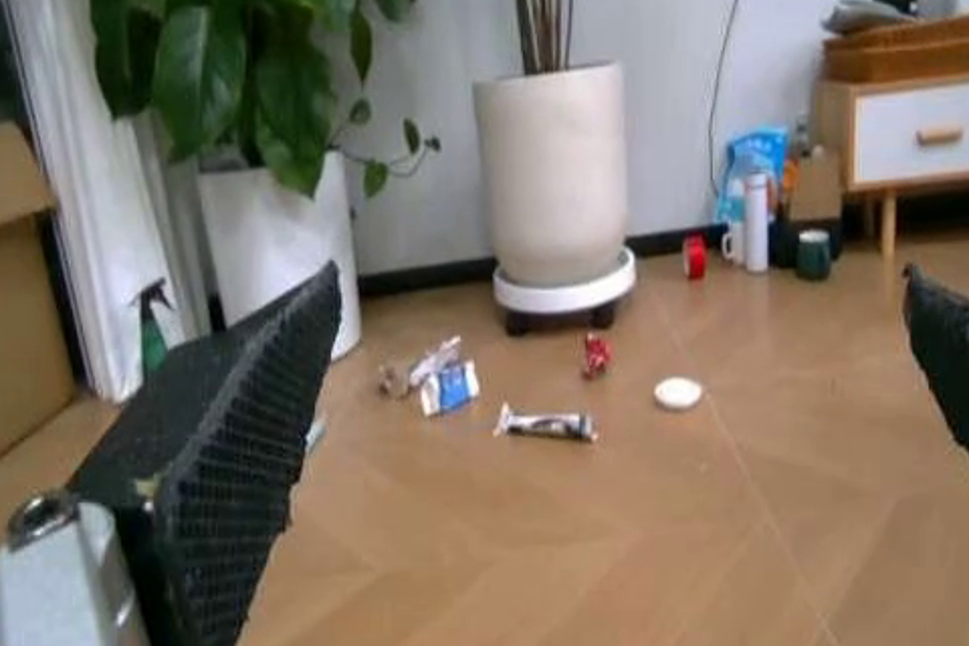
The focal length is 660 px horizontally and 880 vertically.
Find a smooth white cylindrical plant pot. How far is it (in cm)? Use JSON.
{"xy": [550, 130], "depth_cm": 155.9}
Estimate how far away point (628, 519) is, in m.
1.029
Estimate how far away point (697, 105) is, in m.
2.090
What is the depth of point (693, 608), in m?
0.863
